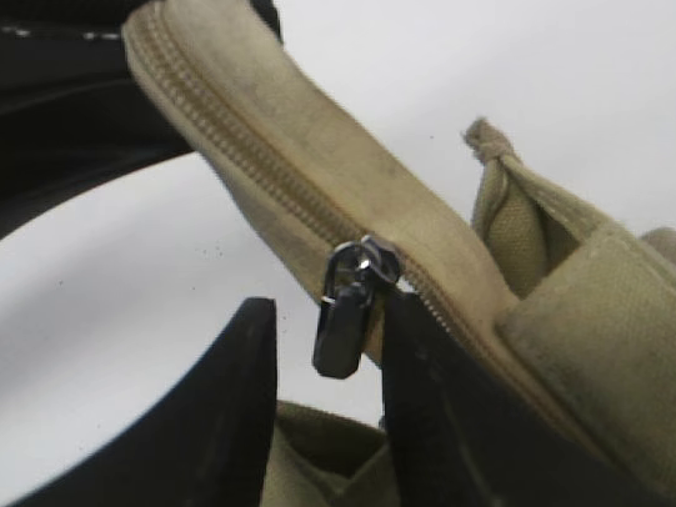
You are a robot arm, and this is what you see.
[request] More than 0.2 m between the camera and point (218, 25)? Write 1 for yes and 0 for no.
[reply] 0
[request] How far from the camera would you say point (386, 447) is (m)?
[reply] Around 0.114 m.
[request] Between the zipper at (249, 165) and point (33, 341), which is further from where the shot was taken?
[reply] Point (33, 341) is the more distant one.
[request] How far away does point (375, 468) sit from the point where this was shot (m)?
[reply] Roughly 0.112 m.
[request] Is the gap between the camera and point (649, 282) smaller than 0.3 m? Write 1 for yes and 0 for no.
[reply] 1
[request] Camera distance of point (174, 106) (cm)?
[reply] It's roughly 10.0 cm from the lens.
